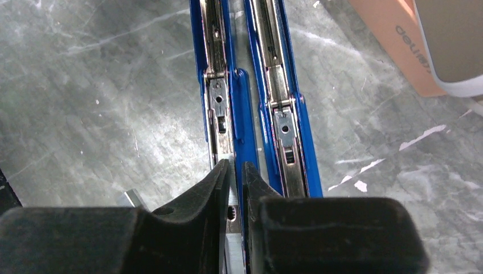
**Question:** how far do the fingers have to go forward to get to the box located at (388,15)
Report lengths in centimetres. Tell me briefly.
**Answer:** I'd say 5.3 centimeters.

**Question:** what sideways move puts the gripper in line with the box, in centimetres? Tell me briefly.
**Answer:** Approximately 8.2 centimeters right.

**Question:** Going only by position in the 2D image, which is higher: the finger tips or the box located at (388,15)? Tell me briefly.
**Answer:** In the 2D image, the box located at (388,15) appears higher than the finger tips.

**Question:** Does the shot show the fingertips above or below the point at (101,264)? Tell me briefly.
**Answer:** In the shot, the fingertips are above the point at (101,264).

